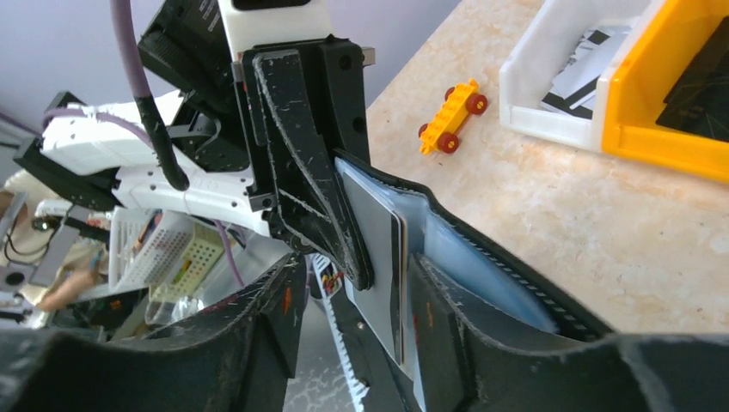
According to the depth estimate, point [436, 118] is 20.4 inches from the camera.
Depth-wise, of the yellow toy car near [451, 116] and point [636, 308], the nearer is point [636, 308].
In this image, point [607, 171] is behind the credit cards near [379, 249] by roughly 7.6 inches.
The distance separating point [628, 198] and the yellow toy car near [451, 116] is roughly 9.3 inches.
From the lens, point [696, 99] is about 12.6 inches away.
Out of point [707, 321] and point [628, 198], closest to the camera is point [707, 321].
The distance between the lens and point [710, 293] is 10.6 inches.
